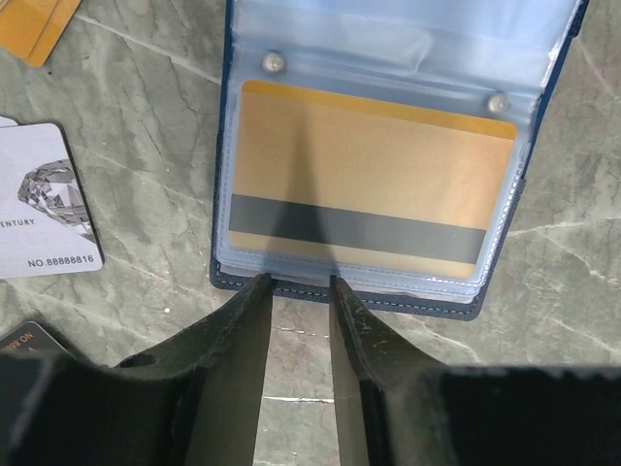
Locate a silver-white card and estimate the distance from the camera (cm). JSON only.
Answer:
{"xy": [4, 218], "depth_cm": 15.0}

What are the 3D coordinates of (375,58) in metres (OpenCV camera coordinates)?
(0.020, -0.053, 0.126)

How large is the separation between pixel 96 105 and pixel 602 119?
0.167 m

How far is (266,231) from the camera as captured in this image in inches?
5.55

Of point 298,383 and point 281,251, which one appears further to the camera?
point 298,383

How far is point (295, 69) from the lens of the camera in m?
0.127

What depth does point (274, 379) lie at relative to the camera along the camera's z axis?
0.588 ft

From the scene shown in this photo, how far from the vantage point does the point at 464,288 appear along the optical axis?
0.492 ft

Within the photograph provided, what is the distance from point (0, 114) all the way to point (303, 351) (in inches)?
5.41

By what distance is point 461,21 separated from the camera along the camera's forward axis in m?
0.123

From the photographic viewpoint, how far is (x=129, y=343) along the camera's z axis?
172 millimetres

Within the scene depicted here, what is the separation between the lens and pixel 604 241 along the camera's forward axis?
0.154m

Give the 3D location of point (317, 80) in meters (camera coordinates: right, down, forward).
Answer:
(0.002, -0.046, 0.127)

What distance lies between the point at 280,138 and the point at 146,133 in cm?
4.7

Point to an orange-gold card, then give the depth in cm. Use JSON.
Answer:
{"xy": [372, 165], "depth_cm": 13.2}

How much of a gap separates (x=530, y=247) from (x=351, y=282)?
6.9 cm

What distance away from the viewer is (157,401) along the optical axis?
0.149 feet

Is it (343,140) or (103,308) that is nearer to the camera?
(343,140)
